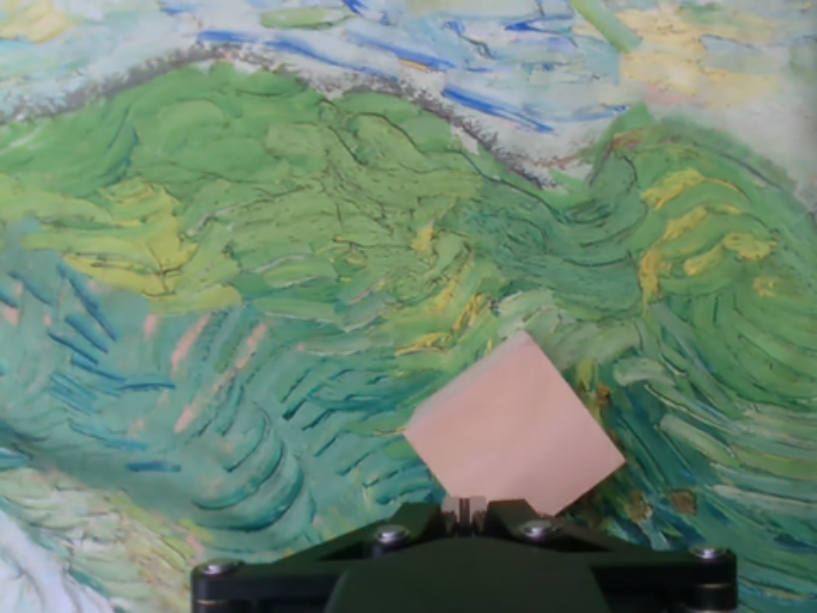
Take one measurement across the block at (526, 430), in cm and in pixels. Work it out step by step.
Real size ≈ 6.0 cm
Edges: (446, 491), (574, 395)
Size in pixels = √((574 - 446)² + (491 - 395)²) = 160 px
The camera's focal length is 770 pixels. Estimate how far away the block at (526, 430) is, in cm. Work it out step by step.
Distance from the camera = focal length × real size / size in pixels = 770 × 6.0 / 160 = 28.9 cm
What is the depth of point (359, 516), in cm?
34.2
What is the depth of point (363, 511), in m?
0.342
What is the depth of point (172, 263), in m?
0.341
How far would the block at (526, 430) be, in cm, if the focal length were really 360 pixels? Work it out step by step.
Distance from the camera = focal length × real size / size in pixels = 360 × 6.0 / 160 = 13.5 cm
